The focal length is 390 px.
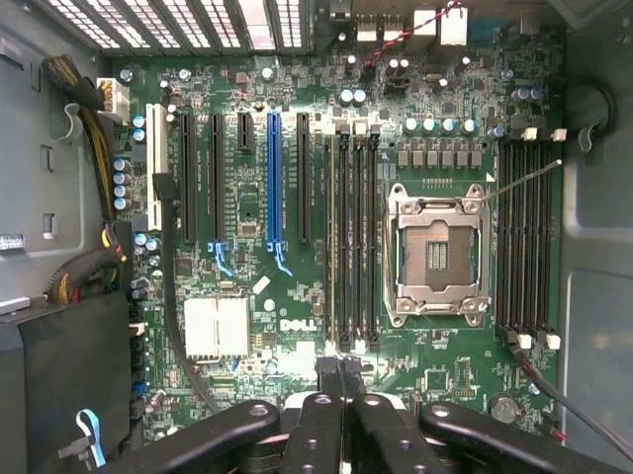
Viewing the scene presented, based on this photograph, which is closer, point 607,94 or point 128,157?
point 607,94

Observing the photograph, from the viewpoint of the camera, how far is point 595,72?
249mm

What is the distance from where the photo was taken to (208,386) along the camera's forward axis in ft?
0.936

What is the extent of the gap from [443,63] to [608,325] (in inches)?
8.05

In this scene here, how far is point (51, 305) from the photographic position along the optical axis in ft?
0.671

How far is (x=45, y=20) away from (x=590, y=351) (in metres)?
0.392

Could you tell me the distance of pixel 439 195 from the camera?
28.0cm

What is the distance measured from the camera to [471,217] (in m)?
0.275

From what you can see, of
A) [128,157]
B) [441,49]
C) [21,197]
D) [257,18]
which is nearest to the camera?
[21,197]

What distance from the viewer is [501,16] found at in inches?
10.17

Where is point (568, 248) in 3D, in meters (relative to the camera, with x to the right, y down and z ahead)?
(0.182, 0.005, 0.278)

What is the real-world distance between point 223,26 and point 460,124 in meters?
0.173

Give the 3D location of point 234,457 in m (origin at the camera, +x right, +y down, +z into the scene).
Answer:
(-0.019, 0.051, 0.092)

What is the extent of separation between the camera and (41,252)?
0.214m

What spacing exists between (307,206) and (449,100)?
5.03 inches

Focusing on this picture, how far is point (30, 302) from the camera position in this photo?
20.2 centimetres

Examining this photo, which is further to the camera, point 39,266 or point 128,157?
point 128,157

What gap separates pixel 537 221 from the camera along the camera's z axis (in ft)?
0.920

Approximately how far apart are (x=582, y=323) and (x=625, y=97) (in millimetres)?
147

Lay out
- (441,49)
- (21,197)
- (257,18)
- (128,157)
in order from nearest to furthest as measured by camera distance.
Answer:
1. (21,197)
2. (257,18)
3. (441,49)
4. (128,157)

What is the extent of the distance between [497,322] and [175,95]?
283 mm

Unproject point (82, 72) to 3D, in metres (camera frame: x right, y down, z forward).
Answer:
(-0.153, -0.112, 0.253)

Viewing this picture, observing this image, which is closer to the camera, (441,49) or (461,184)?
(441,49)
